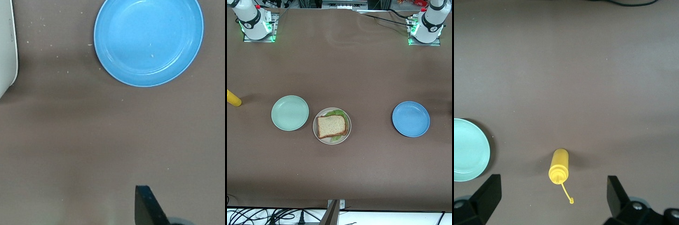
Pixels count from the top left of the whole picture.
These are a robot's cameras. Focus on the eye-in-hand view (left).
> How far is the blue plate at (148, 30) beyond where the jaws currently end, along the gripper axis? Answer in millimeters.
Approximately 355 mm.
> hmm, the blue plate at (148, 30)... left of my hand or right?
Right.
